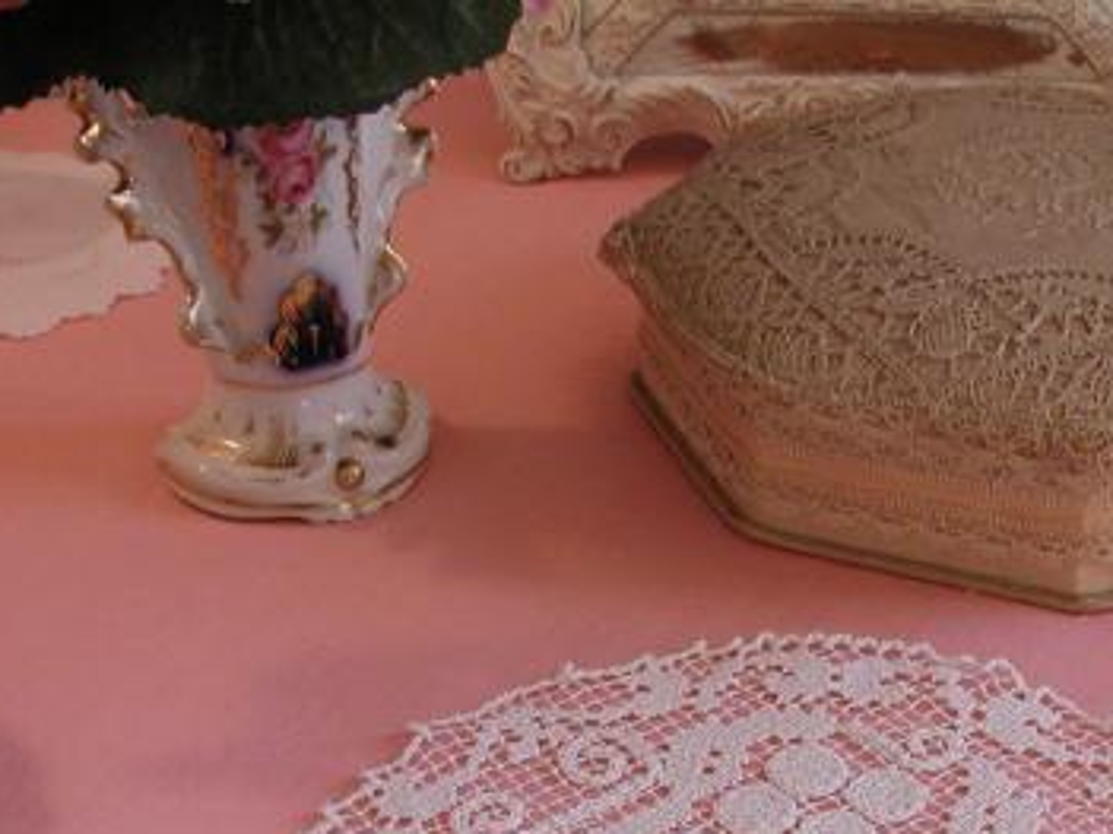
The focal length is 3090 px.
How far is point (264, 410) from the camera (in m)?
0.91
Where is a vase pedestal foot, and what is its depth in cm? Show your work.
Pixel: (299, 448)
Edges: (160, 464), (426, 436)
Size in pixels = sqrt((426 - 160)**2 + (464 - 436)**2) = 267 px
Actual size ~ 7.9 cm
Distance = focal length * actual size / size in pixels = 3090 * 7.9 / 267 = 91.4 cm
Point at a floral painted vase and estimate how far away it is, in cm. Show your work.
Pixel: (277, 299)
Edges: (236, 131), (331, 518)
Size in pixels = sqrt((331 - 236)**2 + (518 - 131)**2) = 398 px
Actual size ~ 11.4 cm
Distance = focal length * actual size / size in pixels = 3090 * 11.4 / 398 = 88.5 cm
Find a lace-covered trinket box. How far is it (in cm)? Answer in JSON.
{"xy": [1047, 344], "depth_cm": 87.1}
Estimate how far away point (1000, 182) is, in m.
0.94
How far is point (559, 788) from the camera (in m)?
0.81
